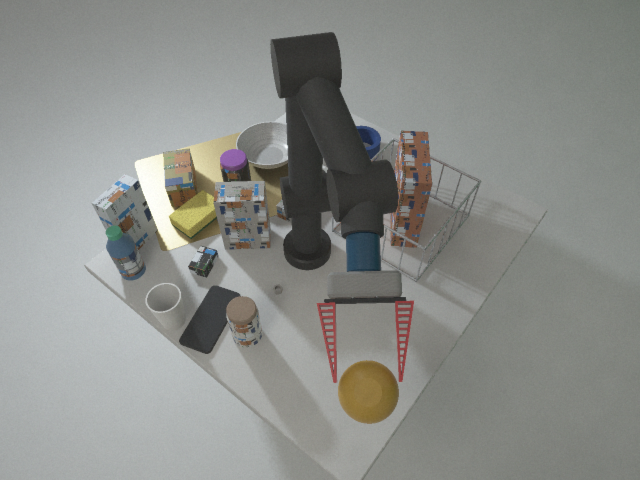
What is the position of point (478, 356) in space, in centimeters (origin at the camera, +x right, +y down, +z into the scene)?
(54.8, 40.3, 174.3)

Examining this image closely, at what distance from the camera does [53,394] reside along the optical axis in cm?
166.2

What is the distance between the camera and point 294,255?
1115mm

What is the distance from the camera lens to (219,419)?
1611 mm

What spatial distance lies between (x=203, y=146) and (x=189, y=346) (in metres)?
0.605

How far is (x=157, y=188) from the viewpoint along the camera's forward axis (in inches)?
50.72

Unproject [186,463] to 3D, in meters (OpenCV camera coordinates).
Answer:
(-0.405, 0.679, 1.530)

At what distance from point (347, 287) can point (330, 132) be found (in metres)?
0.223

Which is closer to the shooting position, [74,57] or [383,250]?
[383,250]

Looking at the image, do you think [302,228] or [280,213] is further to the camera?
[280,213]

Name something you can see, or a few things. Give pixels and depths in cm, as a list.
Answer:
- bowl [368,392]: 68.1 cm
- box [203,261]: 111.4 cm

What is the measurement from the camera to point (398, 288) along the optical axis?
700 mm

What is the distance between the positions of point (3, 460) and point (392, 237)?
1.374 m

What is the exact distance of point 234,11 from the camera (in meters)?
3.191

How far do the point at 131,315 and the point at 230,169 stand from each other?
91.9 centimetres

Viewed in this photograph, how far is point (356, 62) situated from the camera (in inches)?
111.84

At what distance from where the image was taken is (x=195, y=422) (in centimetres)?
160.6

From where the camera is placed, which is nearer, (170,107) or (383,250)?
(383,250)
